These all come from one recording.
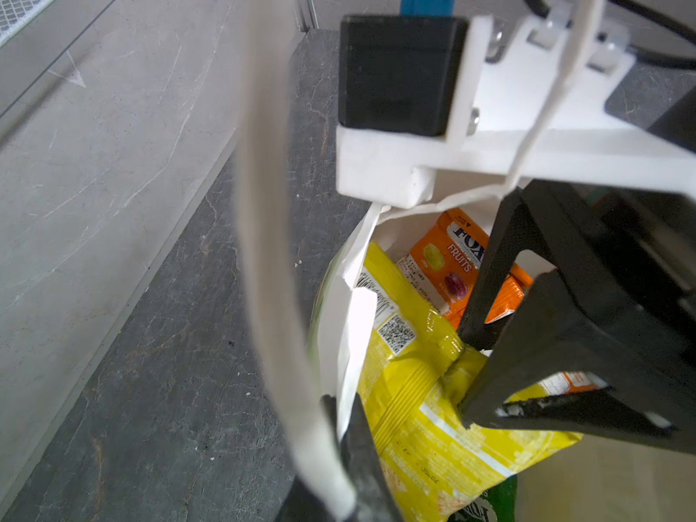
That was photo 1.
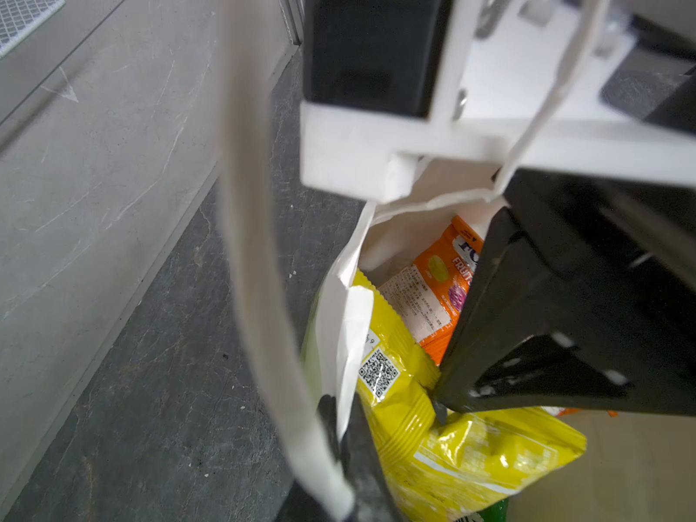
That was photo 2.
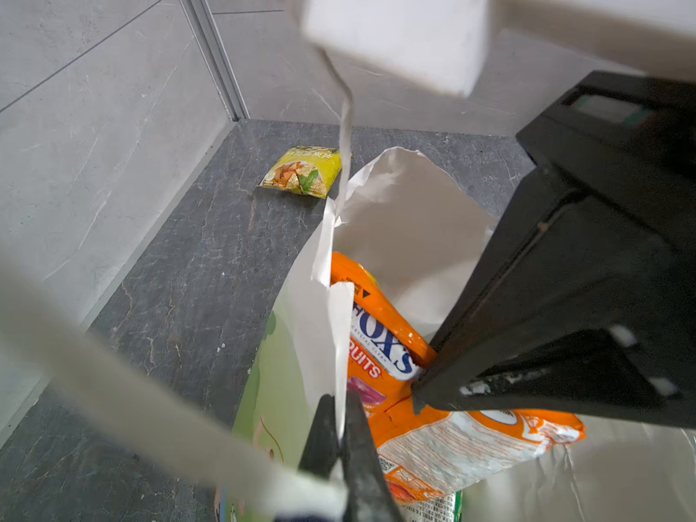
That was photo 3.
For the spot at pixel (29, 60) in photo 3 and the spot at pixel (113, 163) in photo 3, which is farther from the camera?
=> The spot at pixel (113, 163) in photo 3
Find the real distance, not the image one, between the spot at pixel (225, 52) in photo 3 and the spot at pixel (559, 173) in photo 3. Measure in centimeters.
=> Approx. 73.0 centimeters
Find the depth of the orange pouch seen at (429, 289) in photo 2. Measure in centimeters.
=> Approx. 19.8 centimeters
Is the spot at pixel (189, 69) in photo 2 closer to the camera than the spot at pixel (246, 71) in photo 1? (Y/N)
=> Y
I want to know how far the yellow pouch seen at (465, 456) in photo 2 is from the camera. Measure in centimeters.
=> Approx. 12.4 centimeters
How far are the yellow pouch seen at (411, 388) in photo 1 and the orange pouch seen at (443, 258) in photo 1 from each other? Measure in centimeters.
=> Approx. 9.1 centimeters
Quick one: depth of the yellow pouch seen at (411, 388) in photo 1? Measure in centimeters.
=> Approx. 13.7 centimeters
